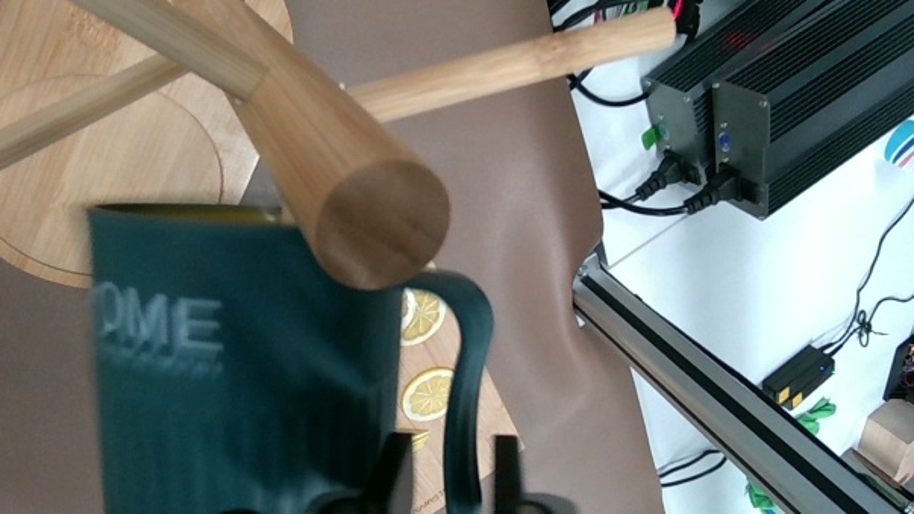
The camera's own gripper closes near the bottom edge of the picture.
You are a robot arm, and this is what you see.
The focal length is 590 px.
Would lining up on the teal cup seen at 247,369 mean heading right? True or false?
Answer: false
